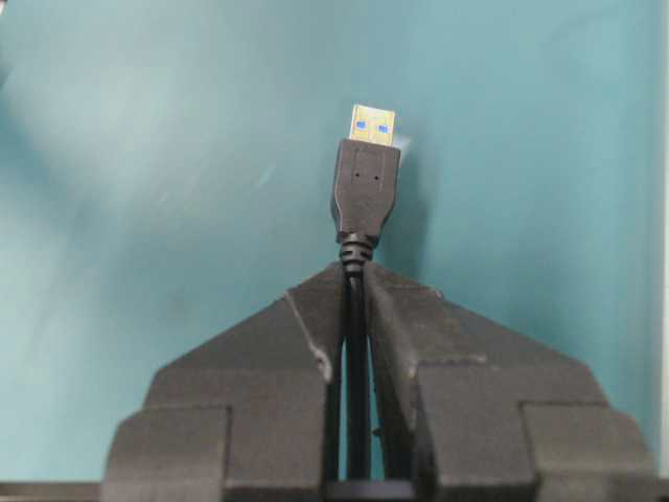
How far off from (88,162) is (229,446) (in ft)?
0.477

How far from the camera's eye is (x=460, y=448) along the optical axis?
0.069 m

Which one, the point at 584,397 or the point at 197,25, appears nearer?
the point at 584,397

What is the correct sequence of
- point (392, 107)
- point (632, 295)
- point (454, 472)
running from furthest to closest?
point (392, 107), point (632, 295), point (454, 472)

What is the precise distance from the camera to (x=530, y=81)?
0.200 m

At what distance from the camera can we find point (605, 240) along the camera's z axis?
7.22 inches

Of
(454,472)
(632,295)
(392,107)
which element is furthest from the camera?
(392,107)

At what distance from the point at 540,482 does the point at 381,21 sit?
0.558 ft

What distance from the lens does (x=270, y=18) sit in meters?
0.208

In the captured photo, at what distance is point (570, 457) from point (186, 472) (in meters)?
0.038

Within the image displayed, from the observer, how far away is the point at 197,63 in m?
0.203

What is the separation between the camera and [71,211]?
18.8 cm

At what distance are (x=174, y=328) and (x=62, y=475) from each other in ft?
0.144

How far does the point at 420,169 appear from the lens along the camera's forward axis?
0.191 meters

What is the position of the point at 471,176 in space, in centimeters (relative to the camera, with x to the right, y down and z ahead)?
(4.0, -2.4, 19.1)

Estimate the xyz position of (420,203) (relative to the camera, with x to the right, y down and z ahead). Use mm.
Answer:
(25, -16, 188)

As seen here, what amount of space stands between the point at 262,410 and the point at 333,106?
0.458 feet

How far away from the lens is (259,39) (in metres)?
0.206

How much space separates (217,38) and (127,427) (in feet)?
0.525

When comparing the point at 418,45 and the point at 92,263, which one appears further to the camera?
the point at 418,45

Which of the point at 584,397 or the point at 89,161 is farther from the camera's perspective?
the point at 89,161

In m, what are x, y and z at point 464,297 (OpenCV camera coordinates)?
(0.035, 0.010, 0.179)

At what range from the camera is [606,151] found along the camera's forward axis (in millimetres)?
193
